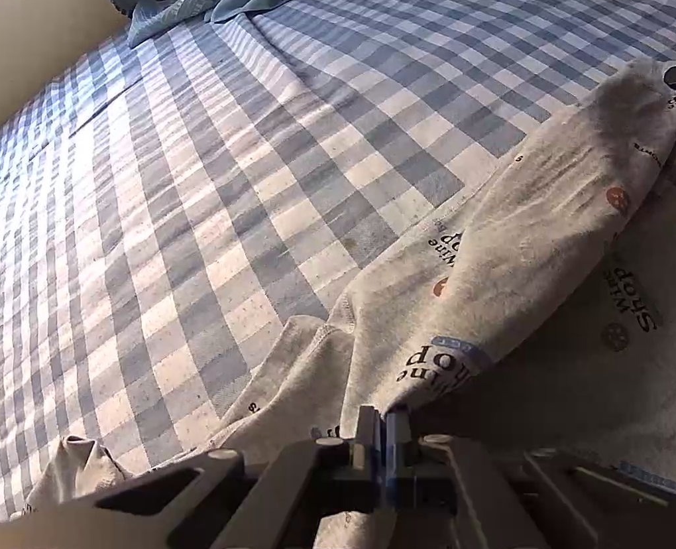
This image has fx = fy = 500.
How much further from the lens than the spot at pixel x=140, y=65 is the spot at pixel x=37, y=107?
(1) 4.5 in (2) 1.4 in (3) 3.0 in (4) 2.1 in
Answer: (1) 4.5 in
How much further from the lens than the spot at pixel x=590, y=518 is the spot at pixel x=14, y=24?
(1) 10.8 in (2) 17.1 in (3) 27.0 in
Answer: (3) 27.0 in
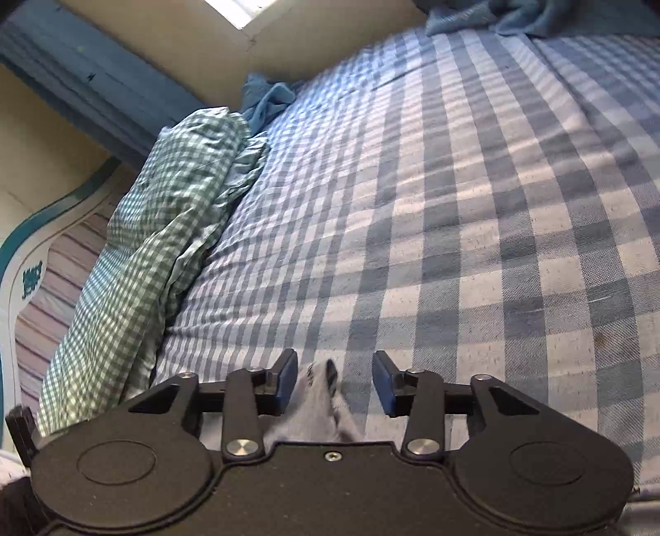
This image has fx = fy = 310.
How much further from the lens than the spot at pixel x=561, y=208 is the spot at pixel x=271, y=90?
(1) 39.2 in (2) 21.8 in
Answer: (2) 21.8 in
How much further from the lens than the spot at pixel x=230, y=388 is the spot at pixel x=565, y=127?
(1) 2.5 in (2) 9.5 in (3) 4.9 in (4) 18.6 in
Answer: (3) 4.9 in
